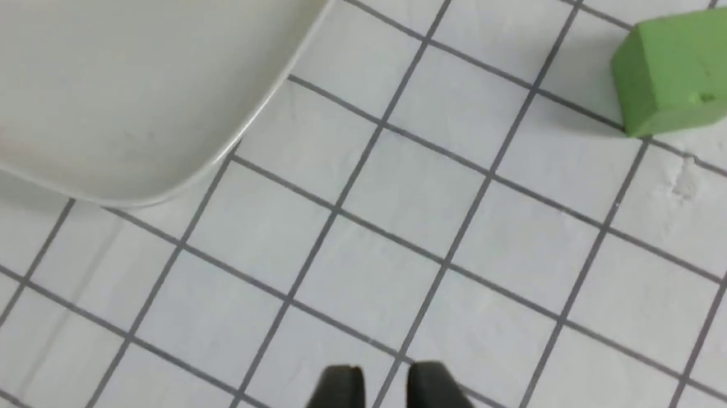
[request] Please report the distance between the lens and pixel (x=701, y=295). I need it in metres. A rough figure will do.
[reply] 0.28 metres
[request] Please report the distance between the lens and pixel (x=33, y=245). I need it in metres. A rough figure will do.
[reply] 0.30 metres
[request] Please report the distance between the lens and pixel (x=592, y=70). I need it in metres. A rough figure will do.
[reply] 0.31 metres
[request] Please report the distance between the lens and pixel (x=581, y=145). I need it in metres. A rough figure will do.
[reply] 0.30 metres
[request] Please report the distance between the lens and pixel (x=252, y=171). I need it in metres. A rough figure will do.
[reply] 0.30 metres
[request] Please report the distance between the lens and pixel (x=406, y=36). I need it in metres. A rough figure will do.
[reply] 0.31 metres
